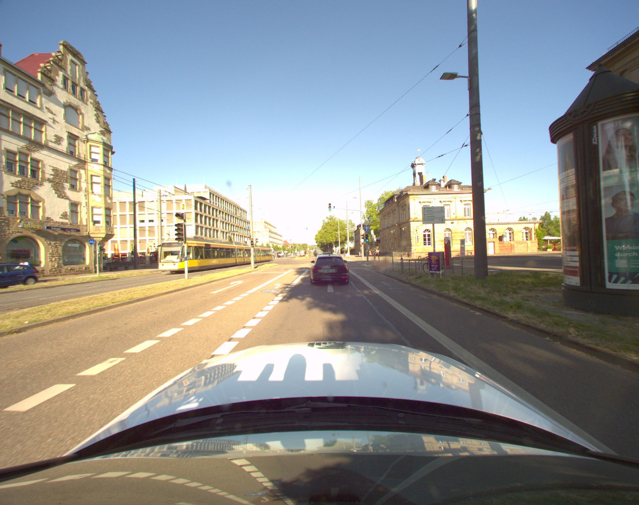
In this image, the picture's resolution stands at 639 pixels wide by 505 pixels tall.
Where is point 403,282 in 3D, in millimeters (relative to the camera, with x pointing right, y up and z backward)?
(3732, -1479, -11245)

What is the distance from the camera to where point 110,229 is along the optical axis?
28764 mm

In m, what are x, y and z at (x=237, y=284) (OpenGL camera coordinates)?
(-4.38, -1.65, -12.06)

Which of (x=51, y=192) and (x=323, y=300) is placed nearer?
(x=323, y=300)

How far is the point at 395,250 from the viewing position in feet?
149

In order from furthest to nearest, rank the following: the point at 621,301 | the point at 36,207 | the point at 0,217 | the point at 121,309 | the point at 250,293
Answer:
the point at 36,207 > the point at 0,217 > the point at 250,293 > the point at 121,309 > the point at 621,301

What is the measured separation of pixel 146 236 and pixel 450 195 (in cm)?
7866

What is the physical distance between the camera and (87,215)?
1063 inches

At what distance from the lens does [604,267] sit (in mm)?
4943

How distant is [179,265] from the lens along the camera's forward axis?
20.9m

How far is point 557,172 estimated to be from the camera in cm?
577

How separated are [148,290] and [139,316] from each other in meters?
4.32

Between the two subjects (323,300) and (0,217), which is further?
(0,217)

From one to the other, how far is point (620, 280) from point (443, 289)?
3.91 metres

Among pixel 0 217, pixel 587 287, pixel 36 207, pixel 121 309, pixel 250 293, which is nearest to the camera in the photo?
pixel 587 287

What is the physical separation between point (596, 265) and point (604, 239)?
0.54 m

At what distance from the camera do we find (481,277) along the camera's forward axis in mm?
9743

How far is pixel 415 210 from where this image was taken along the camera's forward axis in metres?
38.5

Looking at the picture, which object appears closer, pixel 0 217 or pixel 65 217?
pixel 0 217

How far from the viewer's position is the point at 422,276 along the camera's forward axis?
11894 mm

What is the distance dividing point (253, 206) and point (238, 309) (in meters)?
20.1

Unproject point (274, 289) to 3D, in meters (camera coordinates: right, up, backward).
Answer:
(-2.06, -1.59, -9.96)

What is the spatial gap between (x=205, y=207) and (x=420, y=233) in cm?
6797
